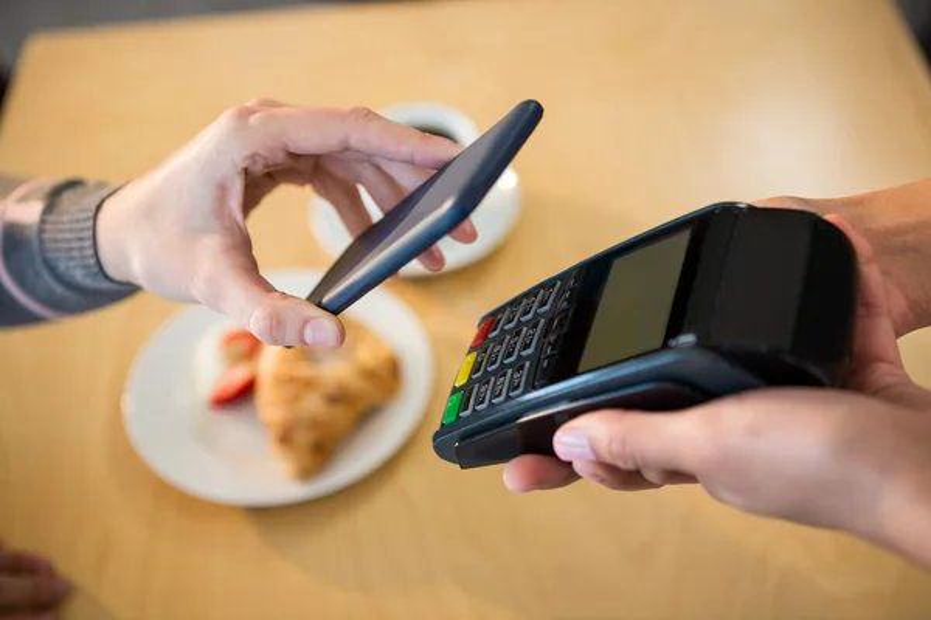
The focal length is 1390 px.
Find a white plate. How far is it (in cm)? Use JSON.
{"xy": [238, 431], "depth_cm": 90.4}
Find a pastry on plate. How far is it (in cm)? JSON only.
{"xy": [321, 394], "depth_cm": 88.4}
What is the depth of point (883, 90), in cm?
106.1
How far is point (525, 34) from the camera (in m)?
1.16
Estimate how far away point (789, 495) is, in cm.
65.6
